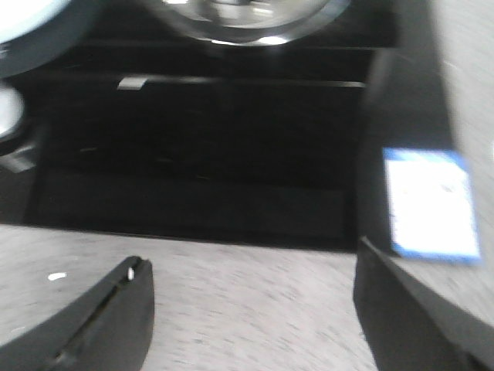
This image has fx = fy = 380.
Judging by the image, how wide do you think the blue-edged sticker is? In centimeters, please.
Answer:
5.5 cm
